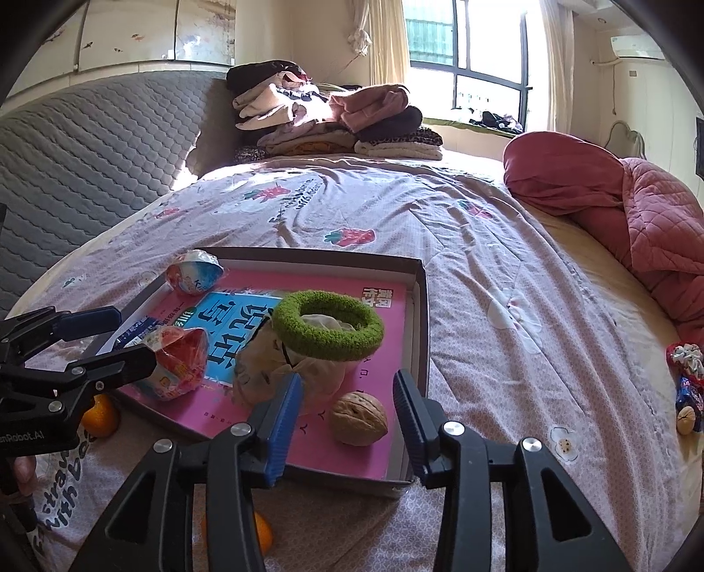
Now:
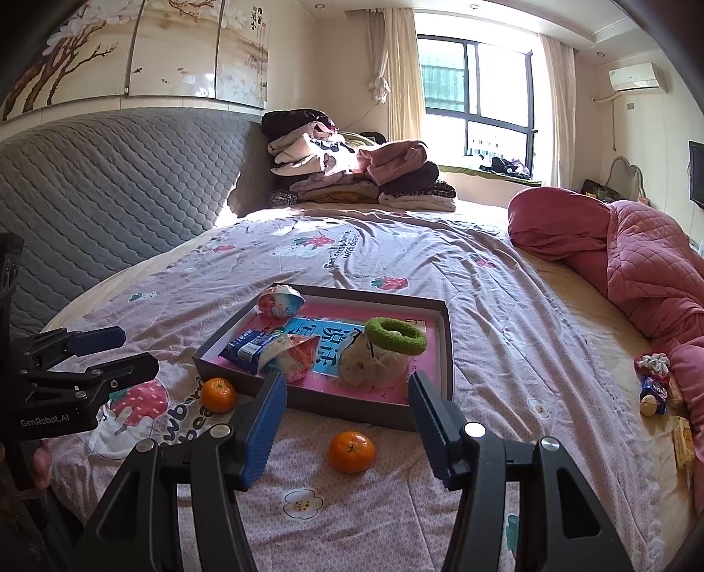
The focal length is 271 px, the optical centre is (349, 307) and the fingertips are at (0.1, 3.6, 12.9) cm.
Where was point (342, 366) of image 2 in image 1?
[239, 376]
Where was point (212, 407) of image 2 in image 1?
[93, 431]
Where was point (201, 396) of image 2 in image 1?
[82, 415]
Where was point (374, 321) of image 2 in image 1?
[288, 301]
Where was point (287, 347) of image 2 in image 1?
[155, 349]
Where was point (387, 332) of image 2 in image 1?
[304, 322]
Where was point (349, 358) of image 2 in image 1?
[249, 364]
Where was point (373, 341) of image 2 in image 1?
[281, 338]
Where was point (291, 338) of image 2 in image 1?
[164, 334]
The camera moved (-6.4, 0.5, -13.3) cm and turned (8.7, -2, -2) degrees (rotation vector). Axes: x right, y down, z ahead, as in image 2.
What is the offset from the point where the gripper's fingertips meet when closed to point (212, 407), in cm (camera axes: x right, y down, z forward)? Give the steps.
Same point in image 1: (93, 431)
Lens distortion: too large to triangulate
Depth ≈ 24.7 cm
Right of the camera ≈ -14.5 cm
Down from the camera ≈ 10.6 cm
From the fingertips = (right, down, depth) - fingertips = (-14.5, 10.6, 24.7) - (0.1, 3.6, 12.9) = (-14.6, 7.0, 11.8) cm
If I closed now, would that point be between the fingertips? no
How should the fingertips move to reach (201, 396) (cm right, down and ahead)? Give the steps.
Same point in image 1: (82, 415)
Lens distortion: too large to triangulate
Depth ≈ 25.4 cm
Right of the camera ≈ -16.3 cm
Down from the camera ≈ 9.7 cm
From the fingertips = (right, down, depth) - fingertips = (-16.3, 9.7, 25.4) - (0.1, 3.6, 12.9) = (-16.4, 6.1, 12.5) cm
If I closed now, would that point be between the fingertips? no
